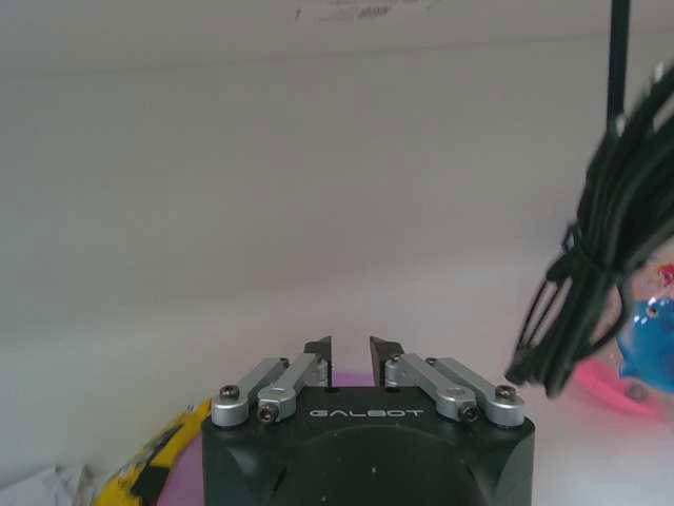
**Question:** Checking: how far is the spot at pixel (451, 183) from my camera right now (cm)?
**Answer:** Approximately 41.8cm.

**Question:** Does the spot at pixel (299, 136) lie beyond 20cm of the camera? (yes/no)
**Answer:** Yes.

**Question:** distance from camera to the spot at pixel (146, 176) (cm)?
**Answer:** Approximately 36.1cm.

